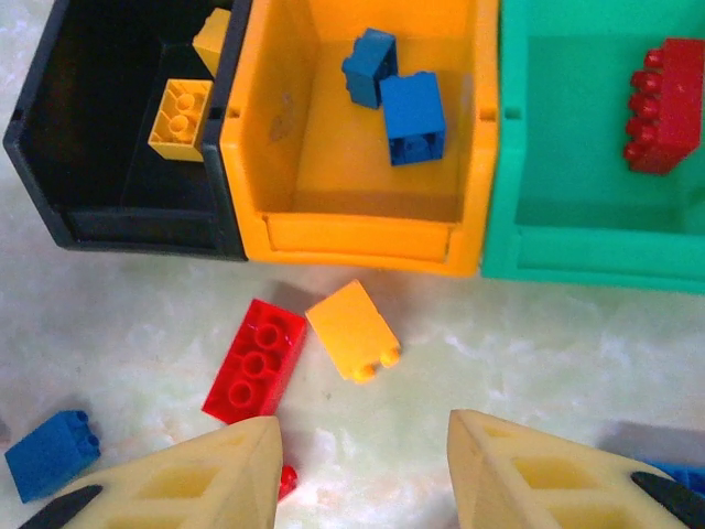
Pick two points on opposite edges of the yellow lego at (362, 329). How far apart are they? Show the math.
Real size: about 3.2 cm
Edge pixels: (327, 352), (383, 316)
Size in pixels = sqrt((383 - 327)^2 + (352 - 316)^2) = 67 px
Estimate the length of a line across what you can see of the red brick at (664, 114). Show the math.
Real size: about 7.0 cm
Edge pixels: (659, 174), (671, 38)
Size in pixels = sqrt((671 - 659)^2 + (174 - 38)^2) = 137 px
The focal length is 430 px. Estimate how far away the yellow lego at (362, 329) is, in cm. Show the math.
Depth = focal length * real size / size in pixels = 430 * 3.2 / 67 = 20.5 cm
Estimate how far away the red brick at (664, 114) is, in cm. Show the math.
Depth = focal length * real size / size in pixels = 430 * 7.0 / 137 = 22.0 cm
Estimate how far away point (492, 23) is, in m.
0.192
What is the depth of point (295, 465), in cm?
22.7
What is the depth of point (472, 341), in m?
0.230
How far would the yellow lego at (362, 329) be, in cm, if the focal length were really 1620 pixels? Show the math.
Depth = focal length * real size / size in pixels = 1620 * 3.2 / 67 = 77.4 cm
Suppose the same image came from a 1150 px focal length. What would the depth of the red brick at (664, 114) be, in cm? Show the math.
Depth = focal length * real size / size in pixels = 1150 * 7.0 / 137 = 58.8 cm
